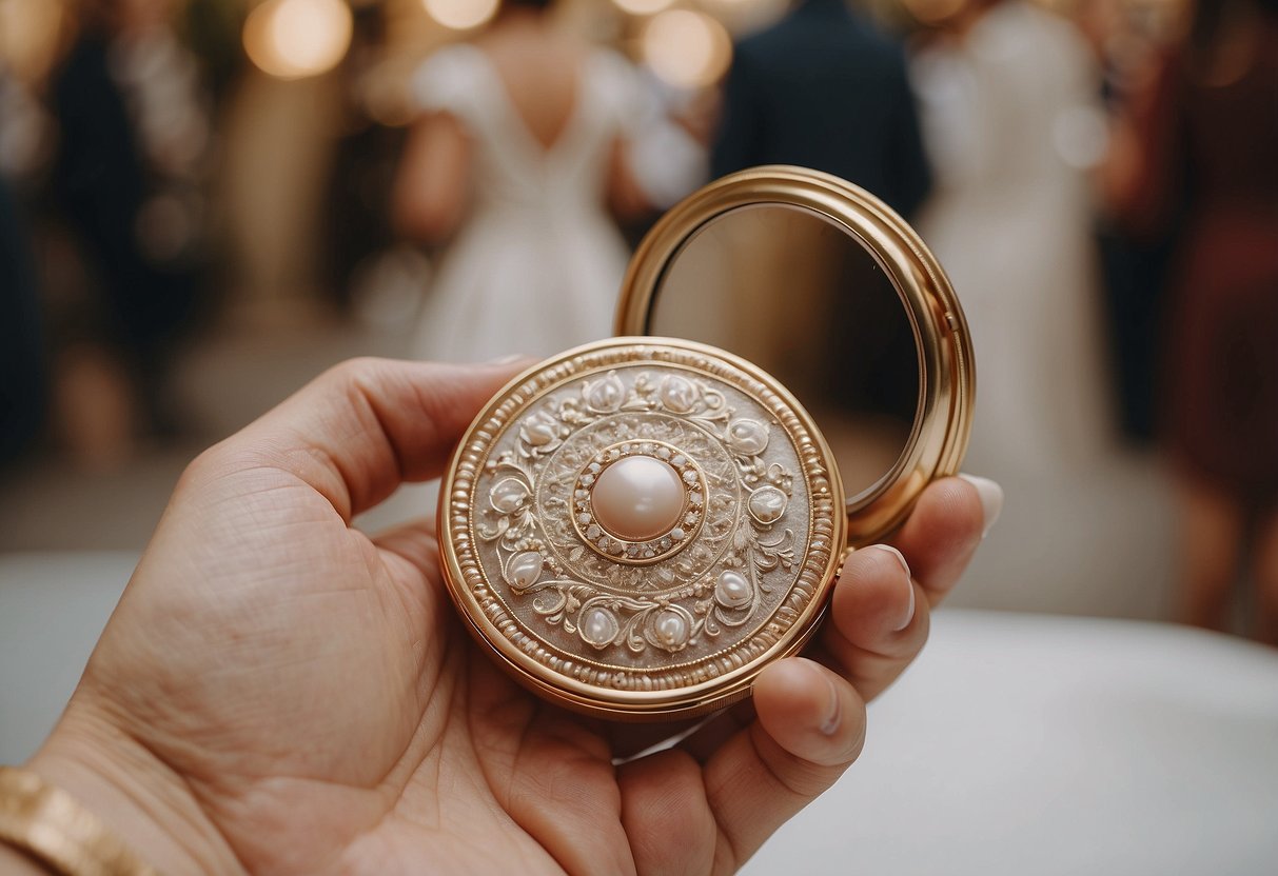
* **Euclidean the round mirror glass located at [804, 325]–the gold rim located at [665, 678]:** 3.0 inches.
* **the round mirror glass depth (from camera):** 8.5 inches.
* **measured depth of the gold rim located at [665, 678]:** 7.0 inches.
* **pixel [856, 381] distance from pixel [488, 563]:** 2.9 inches.
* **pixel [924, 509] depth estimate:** 7.5 inches.
